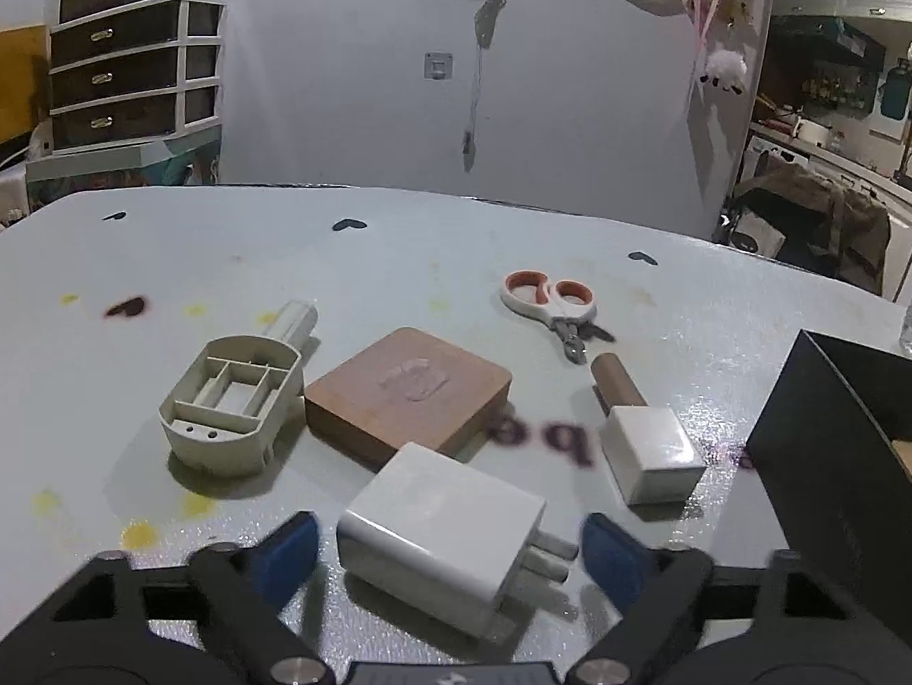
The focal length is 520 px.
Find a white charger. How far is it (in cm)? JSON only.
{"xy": [442, 534], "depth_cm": 14.2}
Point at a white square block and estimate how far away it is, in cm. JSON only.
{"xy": [653, 459], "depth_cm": 18.9}
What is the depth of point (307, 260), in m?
0.349
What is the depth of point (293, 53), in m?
0.854
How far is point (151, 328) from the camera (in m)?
0.262
